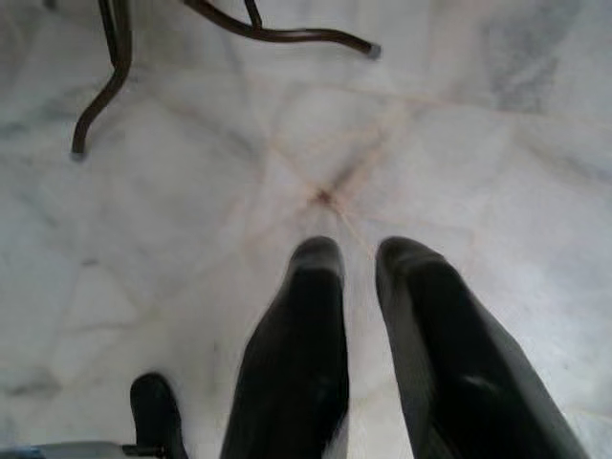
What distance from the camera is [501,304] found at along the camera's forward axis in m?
0.621

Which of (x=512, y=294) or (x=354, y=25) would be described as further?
(x=354, y=25)

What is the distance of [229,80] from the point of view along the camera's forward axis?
82.7 centimetres

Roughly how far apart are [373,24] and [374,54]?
0.084 metres

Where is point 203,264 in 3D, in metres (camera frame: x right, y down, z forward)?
(-0.193, 0.074, 0.711)

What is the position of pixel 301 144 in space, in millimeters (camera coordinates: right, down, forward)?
(-11, -153, 736)

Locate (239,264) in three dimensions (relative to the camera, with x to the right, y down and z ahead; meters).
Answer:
(-0.123, 0.072, 0.696)

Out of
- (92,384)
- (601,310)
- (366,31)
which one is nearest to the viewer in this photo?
(601,310)

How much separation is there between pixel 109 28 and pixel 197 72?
183 mm

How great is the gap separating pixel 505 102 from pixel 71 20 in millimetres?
977

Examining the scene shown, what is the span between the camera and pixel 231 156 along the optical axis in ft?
2.525

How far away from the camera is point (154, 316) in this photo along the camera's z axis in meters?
0.699

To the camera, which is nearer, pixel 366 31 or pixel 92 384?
pixel 92 384

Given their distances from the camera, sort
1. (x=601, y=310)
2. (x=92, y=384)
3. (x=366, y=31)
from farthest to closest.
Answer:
(x=366, y=31) → (x=92, y=384) → (x=601, y=310)

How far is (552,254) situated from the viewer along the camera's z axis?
0.627 meters

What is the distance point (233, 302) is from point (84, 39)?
719 mm

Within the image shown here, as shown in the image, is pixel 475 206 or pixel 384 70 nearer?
pixel 475 206

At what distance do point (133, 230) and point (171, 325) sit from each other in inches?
8.78

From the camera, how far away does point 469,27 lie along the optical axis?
0.764 meters

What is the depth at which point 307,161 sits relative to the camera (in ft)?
2.375

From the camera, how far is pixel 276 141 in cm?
75.1

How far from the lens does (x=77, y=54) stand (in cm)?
88.3

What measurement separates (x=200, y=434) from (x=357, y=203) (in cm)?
47.3
